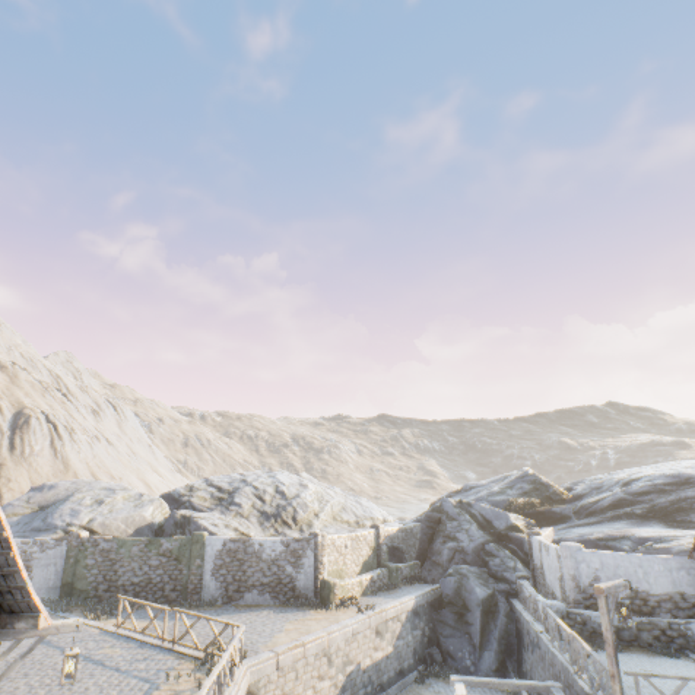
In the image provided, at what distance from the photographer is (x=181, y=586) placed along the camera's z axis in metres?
22.9

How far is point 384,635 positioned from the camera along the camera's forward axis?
21492 millimetres

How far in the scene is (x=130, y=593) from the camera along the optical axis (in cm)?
2271

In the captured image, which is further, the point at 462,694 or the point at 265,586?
the point at 265,586

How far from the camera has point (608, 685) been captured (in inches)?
481

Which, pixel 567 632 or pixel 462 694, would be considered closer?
pixel 462 694

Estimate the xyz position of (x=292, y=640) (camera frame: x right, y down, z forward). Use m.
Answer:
(-2.10, 10.83, 17.55)

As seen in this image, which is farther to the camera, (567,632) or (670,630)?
(670,630)

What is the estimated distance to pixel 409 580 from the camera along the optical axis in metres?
28.6

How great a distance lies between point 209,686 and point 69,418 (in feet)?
187

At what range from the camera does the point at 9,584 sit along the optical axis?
26.3ft

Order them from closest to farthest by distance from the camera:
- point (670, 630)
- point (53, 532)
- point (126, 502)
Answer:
point (670, 630)
point (53, 532)
point (126, 502)

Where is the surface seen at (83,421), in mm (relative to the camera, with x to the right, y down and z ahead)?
(-36435, 10162, 62630)

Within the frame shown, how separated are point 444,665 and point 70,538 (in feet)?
65.5

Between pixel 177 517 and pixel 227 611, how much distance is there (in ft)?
24.5

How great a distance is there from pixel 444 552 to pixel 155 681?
1862 cm

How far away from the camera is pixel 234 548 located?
23.5 metres

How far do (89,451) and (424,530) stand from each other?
42.9 m

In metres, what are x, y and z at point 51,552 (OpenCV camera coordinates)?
(-14.92, 10.30, 22.98)

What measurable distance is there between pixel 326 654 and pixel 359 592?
7.02 metres

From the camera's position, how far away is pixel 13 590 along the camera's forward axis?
810 centimetres

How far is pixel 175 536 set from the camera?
23585 mm

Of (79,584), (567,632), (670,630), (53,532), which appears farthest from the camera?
(53,532)
